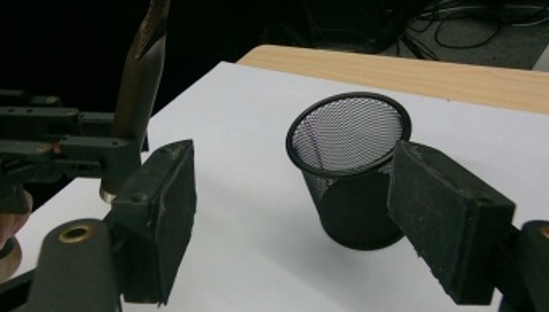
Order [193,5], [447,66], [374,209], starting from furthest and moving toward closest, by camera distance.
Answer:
[193,5] > [447,66] > [374,209]

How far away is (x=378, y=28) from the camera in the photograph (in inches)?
62.56

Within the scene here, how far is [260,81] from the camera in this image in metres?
0.542

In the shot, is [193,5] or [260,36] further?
[260,36]

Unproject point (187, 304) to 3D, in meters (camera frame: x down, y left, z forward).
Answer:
(0.130, 0.077, 0.307)

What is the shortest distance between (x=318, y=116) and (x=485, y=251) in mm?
234

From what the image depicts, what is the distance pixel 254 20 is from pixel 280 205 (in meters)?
1.382

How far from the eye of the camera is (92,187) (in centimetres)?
47.8

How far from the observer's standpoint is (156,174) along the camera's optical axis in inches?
3.13

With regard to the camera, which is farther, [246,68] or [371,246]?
[246,68]

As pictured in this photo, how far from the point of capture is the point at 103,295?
0.053 m

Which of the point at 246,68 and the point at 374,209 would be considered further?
the point at 246,68

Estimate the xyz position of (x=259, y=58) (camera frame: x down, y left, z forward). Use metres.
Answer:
(-0.181, 0.029, 0.643)

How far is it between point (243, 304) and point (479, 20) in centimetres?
177.4

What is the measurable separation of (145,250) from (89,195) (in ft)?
1.503

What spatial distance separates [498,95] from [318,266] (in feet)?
0.930

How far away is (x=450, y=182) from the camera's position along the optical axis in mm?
67

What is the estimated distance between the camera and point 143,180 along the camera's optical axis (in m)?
0.077

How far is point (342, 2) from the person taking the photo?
5.054 ft

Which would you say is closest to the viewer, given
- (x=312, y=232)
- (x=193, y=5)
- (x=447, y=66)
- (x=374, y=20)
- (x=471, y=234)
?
(x=471, y=234)

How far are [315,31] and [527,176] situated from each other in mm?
1553

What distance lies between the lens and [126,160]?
7.21 inches

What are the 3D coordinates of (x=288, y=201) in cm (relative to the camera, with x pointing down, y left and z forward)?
(4.6, -1.3, 35.4)
